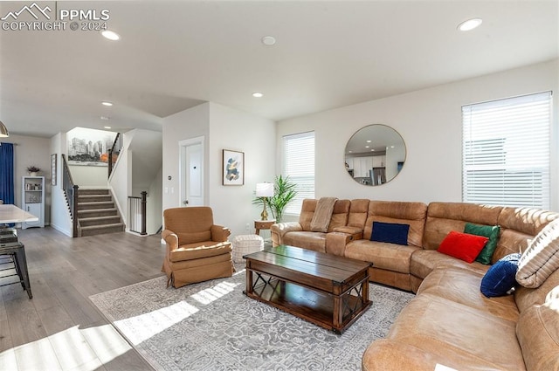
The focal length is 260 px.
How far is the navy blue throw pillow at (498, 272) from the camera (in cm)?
187.7
